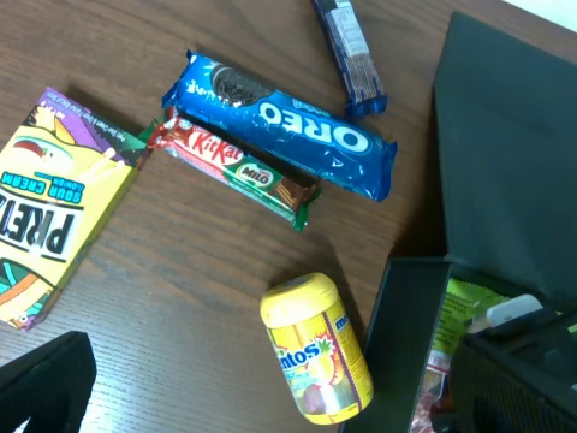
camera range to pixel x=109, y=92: 29.5 centimeters
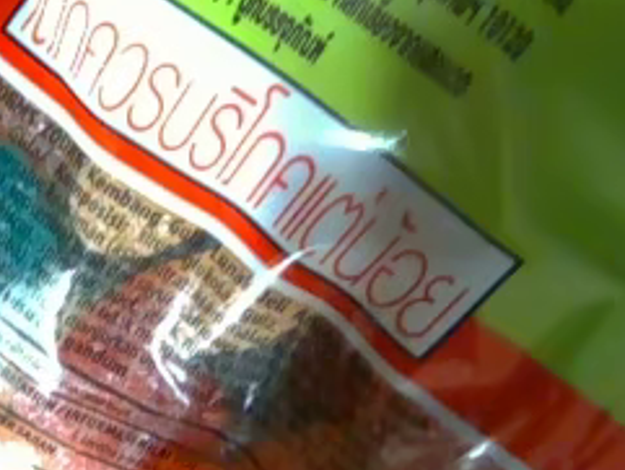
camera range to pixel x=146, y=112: 7.6 centimeters
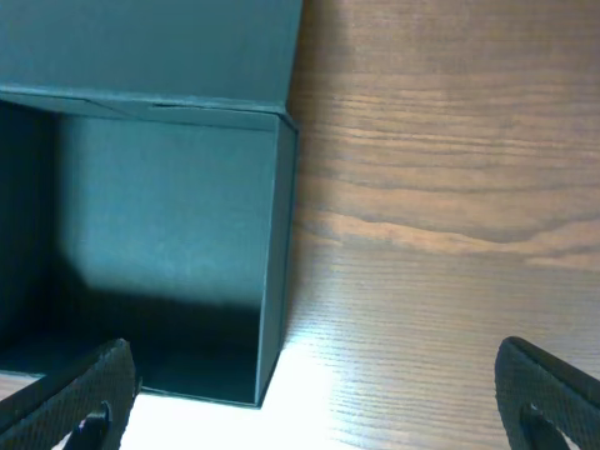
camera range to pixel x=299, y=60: 30.1 centimeters
